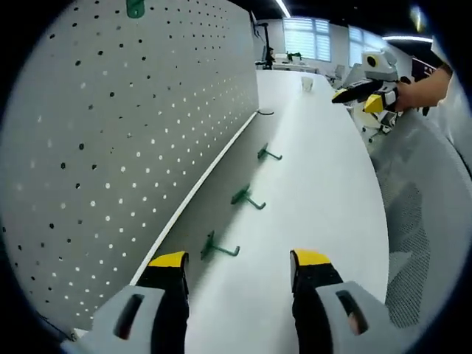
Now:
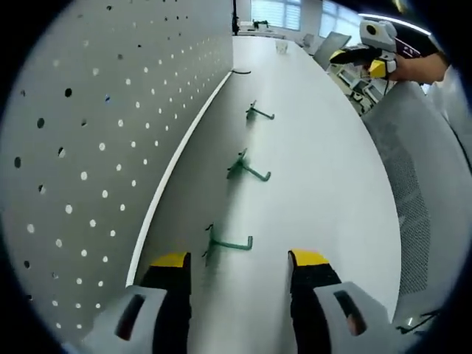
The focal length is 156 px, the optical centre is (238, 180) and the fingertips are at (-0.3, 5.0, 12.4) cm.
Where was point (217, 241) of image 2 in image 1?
[214, 245]
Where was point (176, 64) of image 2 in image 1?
[202, 111]
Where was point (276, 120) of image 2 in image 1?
[285, 160]
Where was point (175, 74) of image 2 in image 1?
[201, 122]
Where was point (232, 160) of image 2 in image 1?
[237, 190]
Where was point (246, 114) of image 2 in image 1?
[258, 155]
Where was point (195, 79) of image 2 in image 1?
[218, 123]
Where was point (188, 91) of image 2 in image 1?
[212, 135]
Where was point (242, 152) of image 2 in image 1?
[246, 185]
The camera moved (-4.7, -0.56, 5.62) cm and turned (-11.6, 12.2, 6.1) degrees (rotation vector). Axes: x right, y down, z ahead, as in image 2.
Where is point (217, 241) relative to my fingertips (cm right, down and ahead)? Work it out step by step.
Match in image 1: (214, 245)
Lens distortion: small
With the camera's turn undone = (214, 245) rotated by (11.6, -12.2, -6.1) degrees = (186, 217)
Parallax in x = 186 - 217 = -31 px
Pixels from centre = 186 - 238 = -52 px
Depth = (focal length * move right - pixels from centre * move ahead) / parallax = (156 * (-4.7) - (-52) * 5.62) / (-31) = (-733.2 - (-292.24)) / (-31) = -440.96 / (-31) = 14.2 cm
Right of the camera ≈ -2.0 cm
Down from the camera ≈ 5.9 cm
Offset = (right, down, depth) - fingertips = (-2.0, 5.9, 14.2) - (-0.3, 5.0, 12.4) = (-1.7, 0.9, 1.8) cm
Between the fingers? no
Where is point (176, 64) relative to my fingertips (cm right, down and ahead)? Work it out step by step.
Match in image 1: (202, 111)
Lens distortion: too large to triangulate
Estimated depth ≈ 14.0 cm
Right of the camera ≈ -7.5 cm
Down from the camera ≈ -14.0 cm
Offset = (right, down, depth) - fingertips = (-7.5, -14.0, 14.0) - (-0.3, 5.0, 12.4) = (-7.2, -19.0, 1.6) cm
Between the fingers? no
